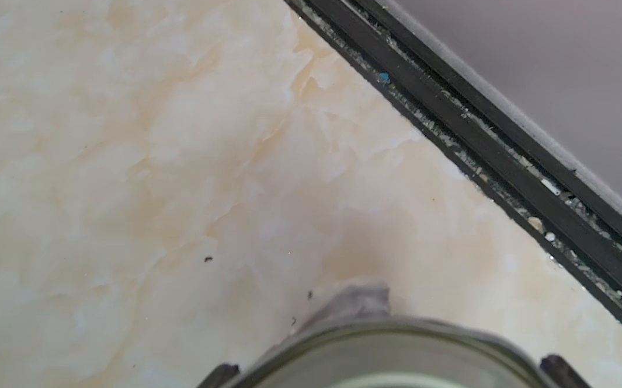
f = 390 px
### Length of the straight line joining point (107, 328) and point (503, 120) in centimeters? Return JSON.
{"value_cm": 22.3}

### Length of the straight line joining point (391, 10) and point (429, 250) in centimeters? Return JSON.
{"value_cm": 16.9}

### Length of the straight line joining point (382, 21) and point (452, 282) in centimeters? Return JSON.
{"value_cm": 17.3}

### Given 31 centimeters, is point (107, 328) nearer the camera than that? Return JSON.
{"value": true}

